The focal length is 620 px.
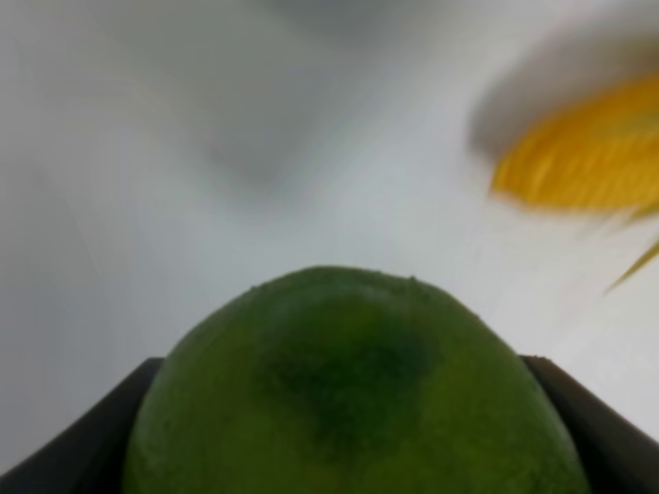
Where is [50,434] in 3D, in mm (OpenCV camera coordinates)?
(-39, 26, 88)

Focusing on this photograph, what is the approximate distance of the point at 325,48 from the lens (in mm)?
187

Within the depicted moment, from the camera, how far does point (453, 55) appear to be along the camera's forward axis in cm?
18.3

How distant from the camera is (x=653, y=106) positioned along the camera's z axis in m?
0.155

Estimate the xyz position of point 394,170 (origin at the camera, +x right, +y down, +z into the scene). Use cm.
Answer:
(2.1, -2.5, 19.5)

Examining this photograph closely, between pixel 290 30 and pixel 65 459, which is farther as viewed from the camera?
pixel 290 30

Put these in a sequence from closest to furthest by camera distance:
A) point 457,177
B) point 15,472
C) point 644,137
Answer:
1. point 15,472
2. point 644,137
3. point 457,177

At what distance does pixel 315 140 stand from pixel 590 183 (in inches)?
3.19

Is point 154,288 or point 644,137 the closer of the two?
point 644,137

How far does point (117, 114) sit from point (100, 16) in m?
0.030

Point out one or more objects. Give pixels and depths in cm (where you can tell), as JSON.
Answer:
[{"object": "lime", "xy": [350, 382]}, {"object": "blurred yellow corn cob", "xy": [577, 154], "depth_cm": 16.1}]

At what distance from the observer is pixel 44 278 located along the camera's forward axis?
0.732ft

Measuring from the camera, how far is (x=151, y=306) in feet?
0.729

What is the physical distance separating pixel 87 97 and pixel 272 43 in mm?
63

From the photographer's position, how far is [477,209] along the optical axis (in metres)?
0.197

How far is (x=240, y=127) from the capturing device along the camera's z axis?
0.648 ft

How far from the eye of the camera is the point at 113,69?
197 millimetres

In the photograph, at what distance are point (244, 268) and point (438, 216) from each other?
0.068 meters
